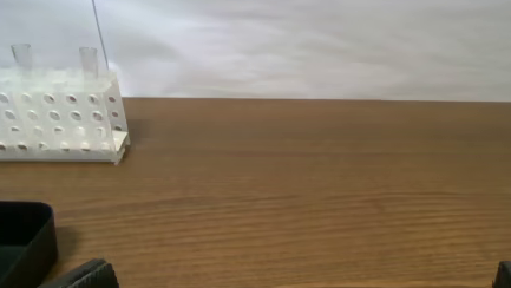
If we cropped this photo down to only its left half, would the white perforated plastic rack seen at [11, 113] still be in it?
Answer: yes
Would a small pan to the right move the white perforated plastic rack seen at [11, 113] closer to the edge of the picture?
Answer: yes
